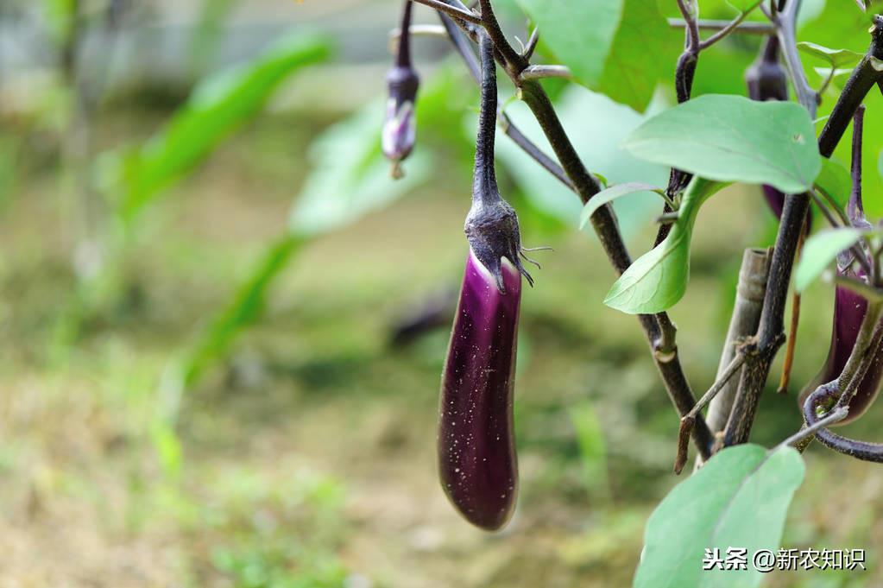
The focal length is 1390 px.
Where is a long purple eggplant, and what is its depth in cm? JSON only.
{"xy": [484, 344], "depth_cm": 67.7}
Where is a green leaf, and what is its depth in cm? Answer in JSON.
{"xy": [206, 122], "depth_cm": 132.3}
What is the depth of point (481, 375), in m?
0.683
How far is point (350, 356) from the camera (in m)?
1.489
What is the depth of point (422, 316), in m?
1.510
